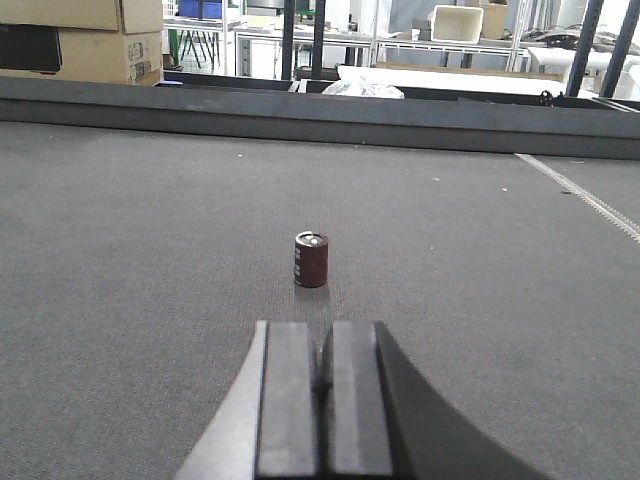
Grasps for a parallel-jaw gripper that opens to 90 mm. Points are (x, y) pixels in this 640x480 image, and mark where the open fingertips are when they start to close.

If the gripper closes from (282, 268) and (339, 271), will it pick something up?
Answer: Yes

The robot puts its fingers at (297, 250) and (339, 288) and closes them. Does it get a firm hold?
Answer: Yes

